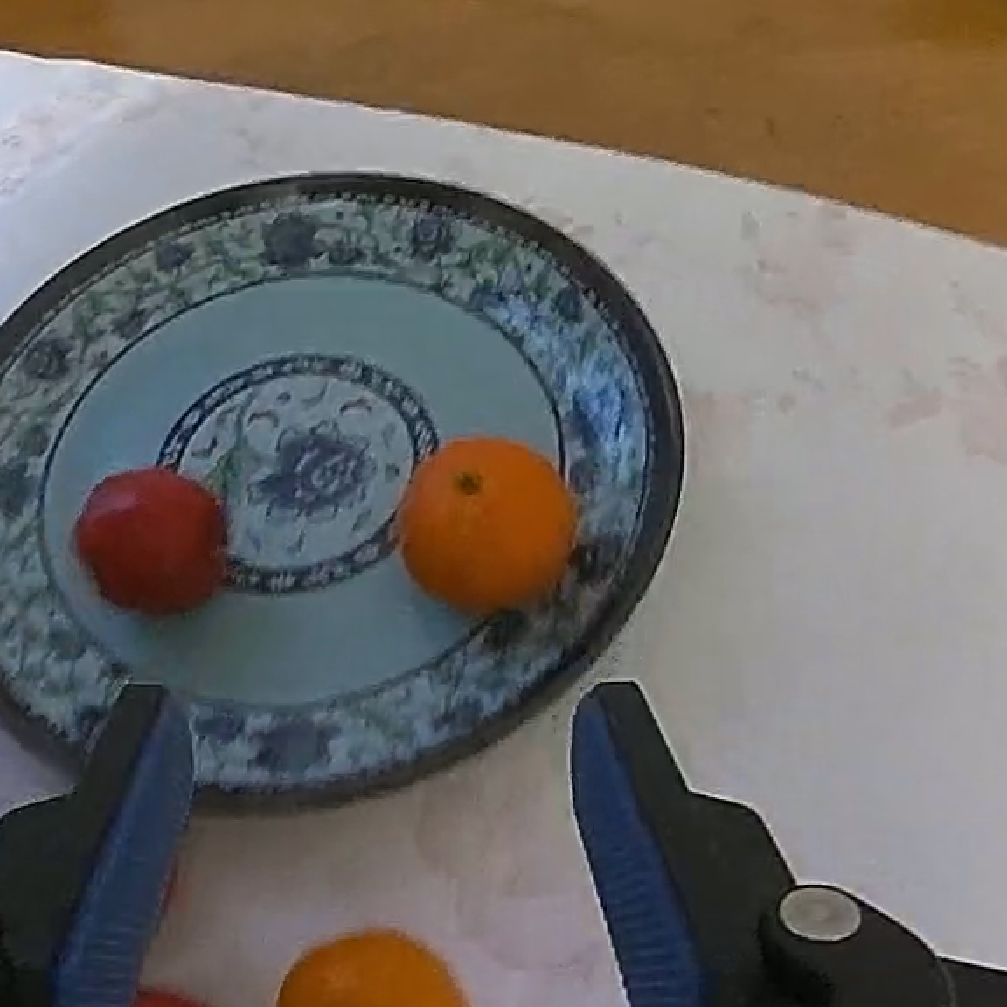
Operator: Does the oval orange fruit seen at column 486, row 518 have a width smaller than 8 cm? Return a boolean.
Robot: true
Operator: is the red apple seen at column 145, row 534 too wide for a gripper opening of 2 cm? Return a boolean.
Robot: true
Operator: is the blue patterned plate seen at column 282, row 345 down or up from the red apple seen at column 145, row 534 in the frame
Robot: up
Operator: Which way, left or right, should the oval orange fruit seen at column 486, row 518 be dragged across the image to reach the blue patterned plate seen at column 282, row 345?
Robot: left
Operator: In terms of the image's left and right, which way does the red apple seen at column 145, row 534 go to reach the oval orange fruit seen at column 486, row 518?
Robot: right
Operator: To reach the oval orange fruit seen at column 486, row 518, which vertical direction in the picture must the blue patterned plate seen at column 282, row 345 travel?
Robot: down
